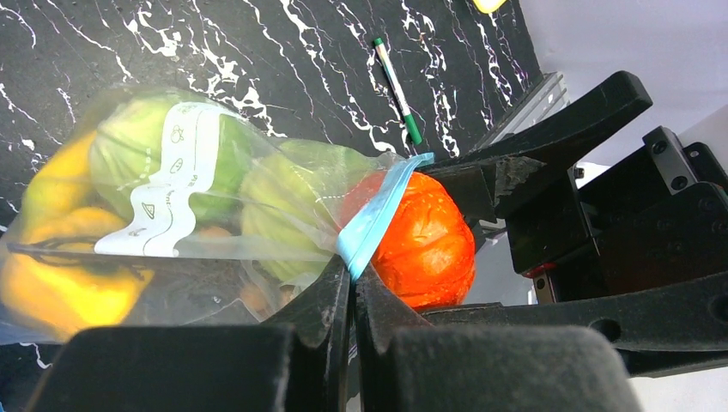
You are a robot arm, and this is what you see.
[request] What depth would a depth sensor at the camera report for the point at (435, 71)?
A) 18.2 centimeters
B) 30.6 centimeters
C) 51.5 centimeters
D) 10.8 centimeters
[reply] C) 51.5 centimeters
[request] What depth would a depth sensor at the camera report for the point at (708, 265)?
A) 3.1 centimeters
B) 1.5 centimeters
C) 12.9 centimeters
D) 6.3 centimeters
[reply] C) 12.9 centimeters
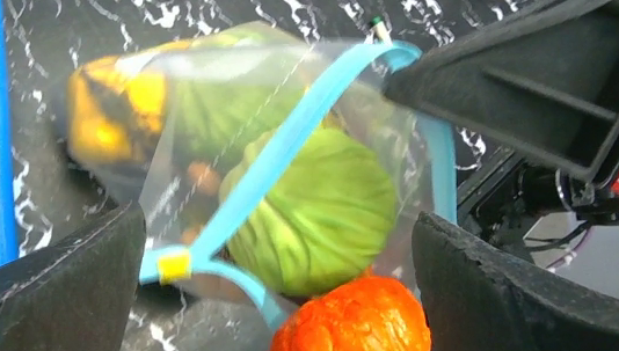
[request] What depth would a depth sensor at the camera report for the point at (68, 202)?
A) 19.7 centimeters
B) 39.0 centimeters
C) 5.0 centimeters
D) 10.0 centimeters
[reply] B) 39.0 centimeters
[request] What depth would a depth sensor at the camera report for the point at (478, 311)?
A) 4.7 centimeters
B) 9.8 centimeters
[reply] B) 9.8 centimeters
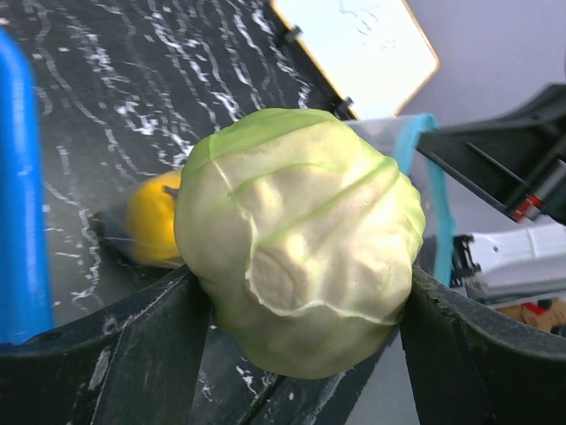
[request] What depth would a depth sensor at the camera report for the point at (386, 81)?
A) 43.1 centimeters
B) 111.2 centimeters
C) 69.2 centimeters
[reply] C) 69.2 centimeters
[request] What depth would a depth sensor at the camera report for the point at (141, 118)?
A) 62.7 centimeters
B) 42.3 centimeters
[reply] B) 42.3 centimeters
